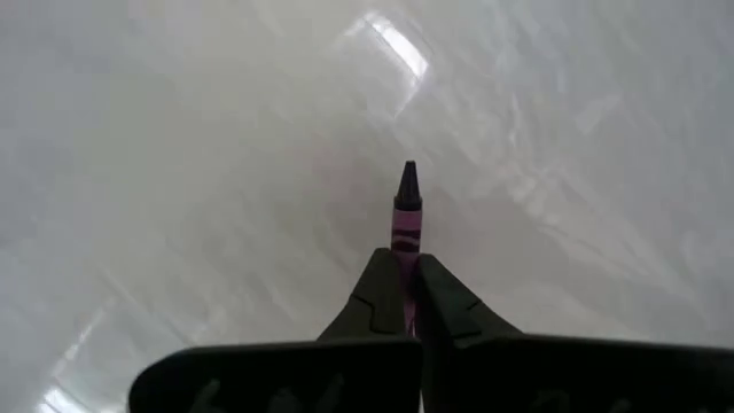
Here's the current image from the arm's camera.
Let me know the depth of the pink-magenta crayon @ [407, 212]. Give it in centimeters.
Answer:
Roughly 10.7 centimeters.
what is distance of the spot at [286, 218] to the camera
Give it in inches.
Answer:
Roughly 4.8 inches.
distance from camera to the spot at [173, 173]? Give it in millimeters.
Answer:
Roughly 119 millimeters.
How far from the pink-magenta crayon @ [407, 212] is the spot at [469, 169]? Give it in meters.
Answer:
Roughly 0.031 meters.
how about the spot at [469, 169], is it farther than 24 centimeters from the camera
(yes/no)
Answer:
No.
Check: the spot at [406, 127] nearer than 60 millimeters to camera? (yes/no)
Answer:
No.
